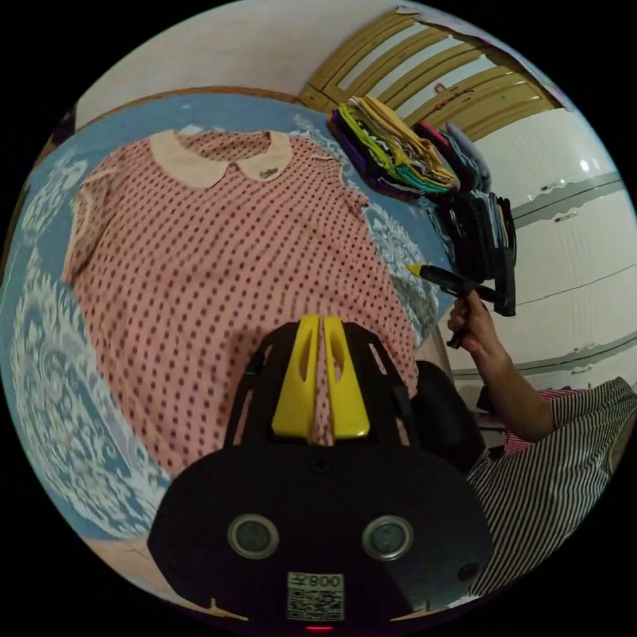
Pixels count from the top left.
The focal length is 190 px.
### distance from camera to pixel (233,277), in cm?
25.8 cm.

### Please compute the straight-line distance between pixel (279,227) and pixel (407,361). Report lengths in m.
0.398 m.

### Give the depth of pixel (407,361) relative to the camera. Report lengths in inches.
15.5 in.

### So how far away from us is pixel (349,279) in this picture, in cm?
38.6 cm.

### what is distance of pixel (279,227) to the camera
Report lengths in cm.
32.8 cm.

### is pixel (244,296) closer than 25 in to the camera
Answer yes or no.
Yes.

